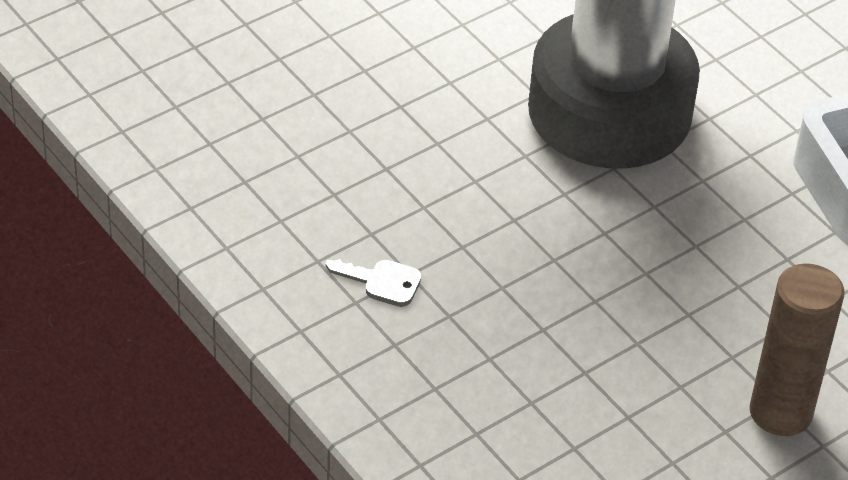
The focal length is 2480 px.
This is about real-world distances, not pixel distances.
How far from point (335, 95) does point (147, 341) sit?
1083mm

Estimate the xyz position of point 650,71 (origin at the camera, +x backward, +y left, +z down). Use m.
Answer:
(-1.053, -0.096, -0.071)

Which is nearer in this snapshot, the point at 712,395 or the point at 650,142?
the point at 712,395

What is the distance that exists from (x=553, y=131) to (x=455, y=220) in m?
0.060

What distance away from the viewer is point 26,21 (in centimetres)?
112.1

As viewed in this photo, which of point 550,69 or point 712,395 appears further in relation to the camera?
point 550,69

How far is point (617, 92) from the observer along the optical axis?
1.056m

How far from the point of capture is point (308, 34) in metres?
1.123

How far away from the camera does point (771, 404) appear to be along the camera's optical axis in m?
0.967

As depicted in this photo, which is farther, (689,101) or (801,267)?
(689,101)

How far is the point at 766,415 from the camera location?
3.194ft

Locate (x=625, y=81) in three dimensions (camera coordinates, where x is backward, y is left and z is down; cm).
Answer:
(-105.2, -8.5, -6.7)

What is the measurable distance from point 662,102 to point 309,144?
0.503ft

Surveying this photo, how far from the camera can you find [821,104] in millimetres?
1067

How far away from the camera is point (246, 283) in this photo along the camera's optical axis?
102.1 cm

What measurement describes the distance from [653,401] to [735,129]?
0.529ft

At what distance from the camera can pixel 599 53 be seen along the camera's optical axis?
1.044 meters

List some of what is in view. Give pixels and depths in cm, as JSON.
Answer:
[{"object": "key", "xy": [382, 280], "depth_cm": 102.1}]
